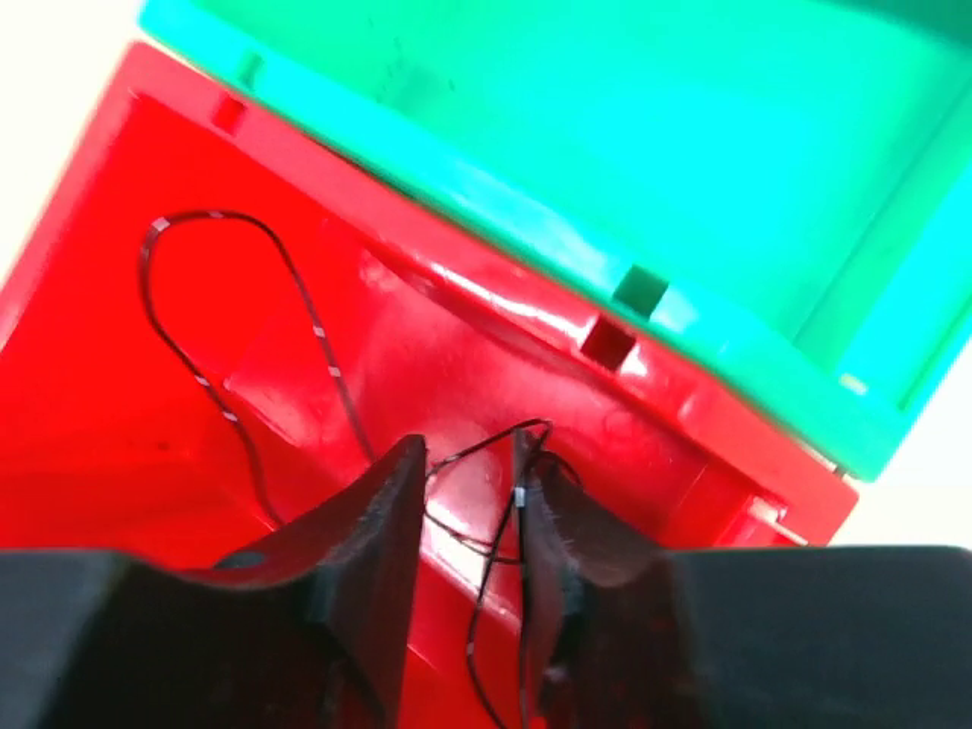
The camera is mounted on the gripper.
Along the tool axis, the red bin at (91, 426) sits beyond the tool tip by 1.4 cm.
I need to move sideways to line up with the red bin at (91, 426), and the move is 10.6 cm left.
